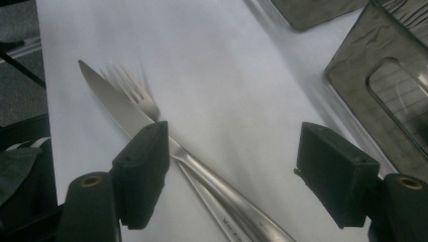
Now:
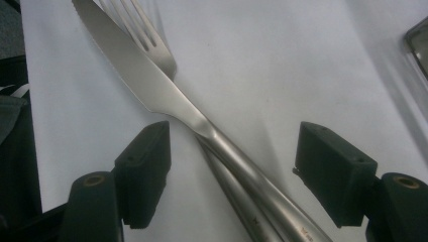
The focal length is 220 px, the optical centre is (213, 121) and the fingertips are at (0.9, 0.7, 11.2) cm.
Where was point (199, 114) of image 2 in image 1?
[176, 144]
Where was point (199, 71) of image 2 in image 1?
[176, 113]
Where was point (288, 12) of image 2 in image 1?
[238, 64]
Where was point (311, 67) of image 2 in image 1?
[259, 101]
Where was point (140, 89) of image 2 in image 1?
[132, 130]
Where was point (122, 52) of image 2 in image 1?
[118, 106]
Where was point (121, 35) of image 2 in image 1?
[117, 94]
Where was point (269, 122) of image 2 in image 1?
[231, 145]
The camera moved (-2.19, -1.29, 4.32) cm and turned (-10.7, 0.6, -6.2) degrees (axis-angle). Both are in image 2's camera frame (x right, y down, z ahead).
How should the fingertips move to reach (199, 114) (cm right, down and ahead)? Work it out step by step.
Same point in image 1: (176, 144)
Lens distortion: small
Corrected for the turn = (176, 144) rotated by (10.7, -0.6, 6.2) degrees = (174, 99)
Shift in x = 174 − 199 = -25 px
Pixels from centre = 174 − 213 = -39 px
Depth = (focal length × move right − pixels from centre × move ahead) / shift = (220 × (-2.19) − (-39) × 4.32) / (-25) = (-481.8 − (-168.48)) / (-25) = -313.32 / (-25) = 12.5 cm
Right of the camera = (x − centre x) × depth / focal length = (199 − 213) × 12.5 / 220 = -0.8 cm
Down from the camera = (y − centre y) × depth / focal length = (114 − 121) × 12.5 / 220 = -0.4 cm
From the fingertips = (right, down, depth) − fingertips = (-0.8, -0.4, 12.5) − (0.9, 0.7, 11.2) = (-1.7, -1.1, 1.3) cm
Would closing now pinch that exact spot? no
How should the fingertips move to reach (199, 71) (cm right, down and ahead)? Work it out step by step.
Same point in image 1: (176, 113)
Lens distortion: small
Corrected for the turn = (176, 113) rotated by (10.7, -0.6, 6.2) degrees = (176, 67)
Shift in x = 176 − 199 = -23 px
Pixels from centre = 176 − 213 = -37 px
Depth = (focal length × move right − pixels from centre × move ahead) / shift = (220 × (-2.19) − (-37) × 4.32) / (-23) = (-481.8 − (-159.84)) / (-23) = -321.96 / (-23) = 14.0 cm
Right of the camera = (x − centre x) × depth / focal length = (199 − 213) × 14.0 / 220 = -0.9 cm
Down from the camera = (y − centre y) × depth / focal length = (71 − 121) × 14.0 / 220 = -3.2 cm
From the fingertips = (right, down, depth) − fingertips = (-0.9, -3.2, 14.0) − (0.9, 0.7, 11.2) = (-1.8, -3.9, 2.8) cm
Would closing now pinch that exact spot? no
